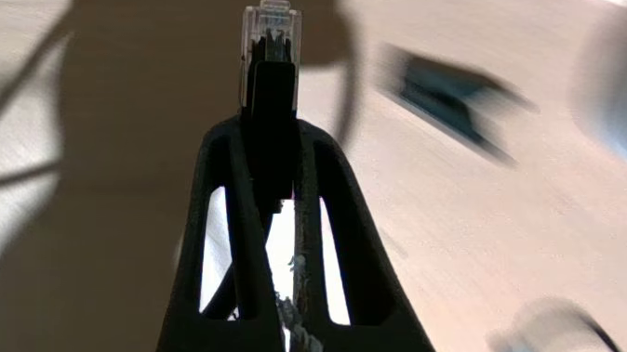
Query: whats closer to the camera point column 182, row 147 or point column 619, row 241
Result: Point column 182, row 147.
Query: Estimate how far from the lens point column 434, row 305 is.
Result: 31.0 centimeters.
Query: Please tell me the depth of point column 556, row 95 as seen from the camera.
Result: 30.0 centimeters.
Query: does point column 585, row 164 sit further than 13 centimeters away from the lens
Write 1 for yes and 0 for no.
Result: 1
Query: Point column 509, row 22 — depth?
Result: 28.9 centimeters.
Query: Along the viewing direction, how far away is point column 421, row 7?
Result: 27.8 centimeters.
Query: distance from point column 434, row 305 to point column 509, row 22?
Result: 13.8 centimeters.
